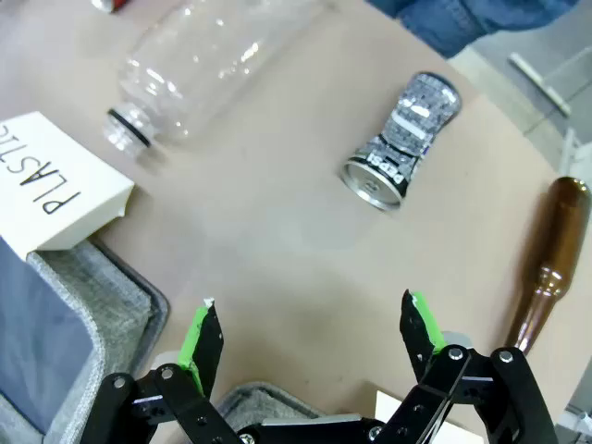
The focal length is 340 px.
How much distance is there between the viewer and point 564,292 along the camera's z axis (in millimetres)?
237

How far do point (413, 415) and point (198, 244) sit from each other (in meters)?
0.20

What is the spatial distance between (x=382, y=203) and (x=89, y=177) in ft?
0.71

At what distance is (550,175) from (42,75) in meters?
0.55

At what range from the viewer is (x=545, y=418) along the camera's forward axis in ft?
0.21

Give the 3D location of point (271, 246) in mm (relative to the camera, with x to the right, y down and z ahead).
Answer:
(-18, 14, 253)

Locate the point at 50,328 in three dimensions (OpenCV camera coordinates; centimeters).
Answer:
(-20.6, 8.5, 22.2)

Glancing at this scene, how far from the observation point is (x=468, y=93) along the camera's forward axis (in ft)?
0.96

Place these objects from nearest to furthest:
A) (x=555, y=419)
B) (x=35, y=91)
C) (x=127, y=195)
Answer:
(x=127, y=195) → (x=35, y=91) → (x=555, y=419)

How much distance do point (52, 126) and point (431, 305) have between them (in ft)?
1.12

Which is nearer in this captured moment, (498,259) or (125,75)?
(125,75)

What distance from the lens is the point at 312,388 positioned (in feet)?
0.80

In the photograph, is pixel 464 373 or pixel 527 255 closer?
pixel 464 373

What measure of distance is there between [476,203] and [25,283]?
410 mm

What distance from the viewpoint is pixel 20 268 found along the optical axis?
223 mm

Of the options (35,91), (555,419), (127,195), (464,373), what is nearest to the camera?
(464,373)

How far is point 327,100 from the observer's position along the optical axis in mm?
271

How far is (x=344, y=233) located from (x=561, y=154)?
73.80 inches

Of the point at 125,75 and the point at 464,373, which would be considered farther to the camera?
the point at 125,75

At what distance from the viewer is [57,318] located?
8.80 inches

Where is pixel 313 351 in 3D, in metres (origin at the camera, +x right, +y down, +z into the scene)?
(0.014, 0.095, 0.248)

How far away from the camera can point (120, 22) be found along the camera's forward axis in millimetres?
256

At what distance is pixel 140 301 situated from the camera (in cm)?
20.2
